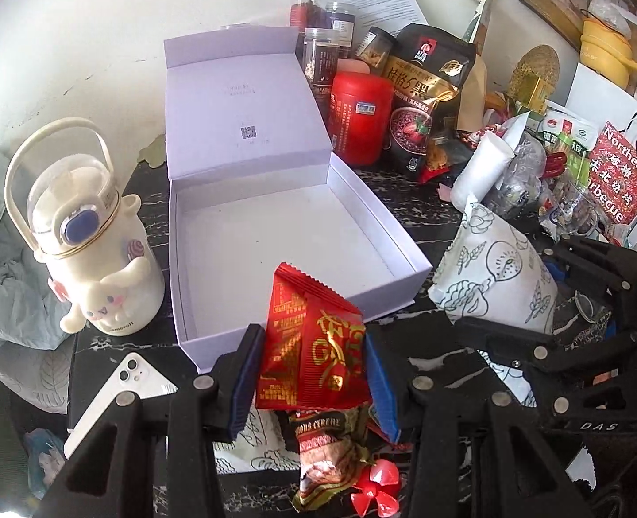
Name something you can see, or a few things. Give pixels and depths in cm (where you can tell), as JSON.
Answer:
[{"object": "white phone", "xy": [107, 403]}, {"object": "red propeller", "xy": [378, 492]}, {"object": "open white box", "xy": [216, 329]}, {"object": "white packet", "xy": [495, 275], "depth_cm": 10.4}, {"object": "white cartoon bottle", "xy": [92, 249], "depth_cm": 14.0}, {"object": "red canister", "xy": [360, 116], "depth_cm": 37.5}]

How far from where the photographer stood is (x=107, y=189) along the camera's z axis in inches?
5.68

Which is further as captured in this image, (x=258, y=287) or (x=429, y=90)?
(x=429, y=90)

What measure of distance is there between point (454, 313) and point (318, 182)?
31.5 centimetres

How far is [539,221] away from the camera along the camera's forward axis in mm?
386

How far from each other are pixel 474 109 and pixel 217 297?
21.36 inches

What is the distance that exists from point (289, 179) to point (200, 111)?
16.5 cm

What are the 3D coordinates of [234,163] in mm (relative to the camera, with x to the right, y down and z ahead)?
(-105, -120, 316)

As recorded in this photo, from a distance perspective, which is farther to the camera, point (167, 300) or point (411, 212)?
point (411, 212)

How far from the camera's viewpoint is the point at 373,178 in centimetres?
43.2

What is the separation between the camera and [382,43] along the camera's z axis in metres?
0.389

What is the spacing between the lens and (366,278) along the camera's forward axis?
292mm

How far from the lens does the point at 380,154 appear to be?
1.492 ft

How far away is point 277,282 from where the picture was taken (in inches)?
5.18

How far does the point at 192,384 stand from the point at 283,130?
0.346 meters

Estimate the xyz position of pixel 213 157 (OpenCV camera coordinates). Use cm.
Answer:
(-13.3, -12.7, 30.9)

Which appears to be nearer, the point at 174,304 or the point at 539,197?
the point at 174,304

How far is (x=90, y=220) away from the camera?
12.6 centimetres
